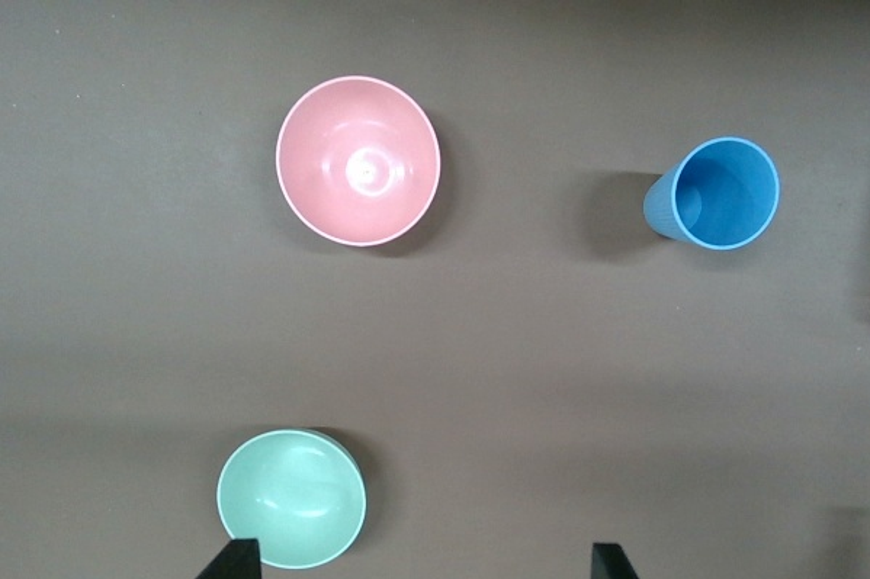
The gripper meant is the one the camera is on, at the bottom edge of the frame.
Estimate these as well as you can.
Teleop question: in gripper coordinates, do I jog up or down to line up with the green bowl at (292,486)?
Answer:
Down
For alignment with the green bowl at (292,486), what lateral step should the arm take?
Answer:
Left 0.160 m
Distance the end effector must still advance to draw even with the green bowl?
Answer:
0.383 m
